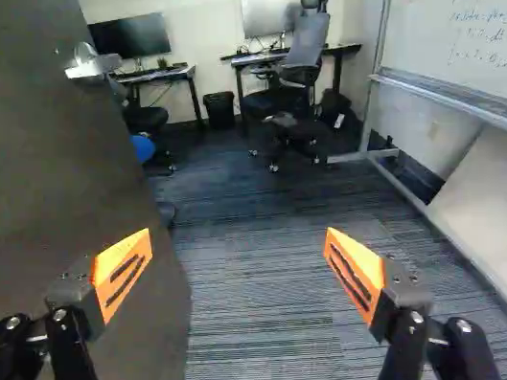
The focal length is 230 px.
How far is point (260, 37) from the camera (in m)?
2.521
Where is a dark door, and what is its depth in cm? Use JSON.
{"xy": [34, 191], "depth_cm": 31.8}
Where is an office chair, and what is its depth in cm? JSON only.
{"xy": [301, 38], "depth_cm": 168.0}
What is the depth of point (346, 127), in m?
2.399
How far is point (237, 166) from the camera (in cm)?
204.1
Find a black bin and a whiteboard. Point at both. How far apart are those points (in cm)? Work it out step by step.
Black bin: at (218, 109), depth ~ 274.2 cm
Whiteboard: at (484, 25), depth ~ 76.0 cm
Offset across the image ~ 110.9 cm
Depth offset = 274.2 - 76.0 = 198.2 cm
Total distance = sqrt(offset across the image**2 + depth offset**2) = sqrt(110.9**2 + 198.2**2) = 227.1 cm
